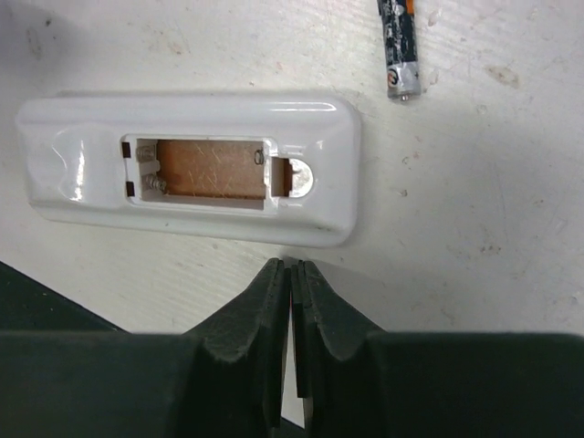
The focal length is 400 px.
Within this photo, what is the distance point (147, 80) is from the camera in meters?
0.15

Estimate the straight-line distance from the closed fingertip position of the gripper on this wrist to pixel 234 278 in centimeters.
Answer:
2.6

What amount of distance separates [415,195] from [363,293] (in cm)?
4.1

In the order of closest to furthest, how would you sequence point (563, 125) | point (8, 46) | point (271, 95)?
point (563, 125) < point (271, 95) < point (8, 46)

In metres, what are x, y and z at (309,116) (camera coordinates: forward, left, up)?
(0.132, -0.006, 0.034)

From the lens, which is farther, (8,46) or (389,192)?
(8,46)

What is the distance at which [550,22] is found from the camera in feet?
0.36

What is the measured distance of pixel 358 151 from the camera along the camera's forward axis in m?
0.13

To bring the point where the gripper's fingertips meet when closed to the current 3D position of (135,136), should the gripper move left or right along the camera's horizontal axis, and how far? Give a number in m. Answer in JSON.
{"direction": "left", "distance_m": 0.053}

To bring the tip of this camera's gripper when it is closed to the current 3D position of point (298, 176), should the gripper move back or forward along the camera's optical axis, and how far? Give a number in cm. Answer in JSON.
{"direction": "back", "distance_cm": 2.8}

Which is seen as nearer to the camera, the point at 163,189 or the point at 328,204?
the point at 328,204

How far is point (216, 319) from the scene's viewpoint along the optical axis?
8.7 cm

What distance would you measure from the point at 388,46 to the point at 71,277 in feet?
0.56

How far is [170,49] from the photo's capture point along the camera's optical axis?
144mm

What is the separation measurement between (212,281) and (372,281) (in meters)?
0.07

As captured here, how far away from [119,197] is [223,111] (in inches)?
1.88

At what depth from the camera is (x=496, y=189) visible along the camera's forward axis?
124 millimetres

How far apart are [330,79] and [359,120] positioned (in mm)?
16

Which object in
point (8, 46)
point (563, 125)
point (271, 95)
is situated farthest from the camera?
point (8, 46)

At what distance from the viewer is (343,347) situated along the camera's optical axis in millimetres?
68

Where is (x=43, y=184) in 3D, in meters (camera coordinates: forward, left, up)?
(0.151, 0.095, 0.013)

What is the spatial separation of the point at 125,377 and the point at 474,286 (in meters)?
0.13

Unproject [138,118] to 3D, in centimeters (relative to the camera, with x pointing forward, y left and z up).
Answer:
(14.1, 5.4, 3.6)

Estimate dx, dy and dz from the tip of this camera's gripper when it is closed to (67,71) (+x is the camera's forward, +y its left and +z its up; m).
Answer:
(0.009, 0.089, 0.077)

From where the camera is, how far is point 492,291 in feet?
0.44

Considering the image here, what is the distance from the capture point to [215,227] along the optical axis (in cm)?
14.8

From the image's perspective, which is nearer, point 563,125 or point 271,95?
point 563,125
